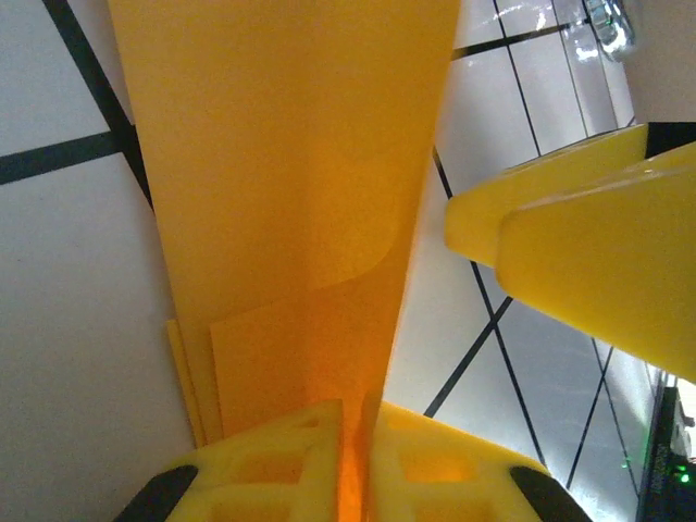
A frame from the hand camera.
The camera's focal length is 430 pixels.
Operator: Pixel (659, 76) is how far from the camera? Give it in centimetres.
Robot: 43.3 centimetres
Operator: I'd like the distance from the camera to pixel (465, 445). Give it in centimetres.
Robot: 7.0 centimetres
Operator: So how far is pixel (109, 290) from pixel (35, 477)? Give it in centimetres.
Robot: 2.9 centimetres
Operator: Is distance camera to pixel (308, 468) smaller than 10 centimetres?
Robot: yes
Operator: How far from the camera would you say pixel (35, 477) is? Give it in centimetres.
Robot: 6.3 centimetres
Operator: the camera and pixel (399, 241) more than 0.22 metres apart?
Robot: no
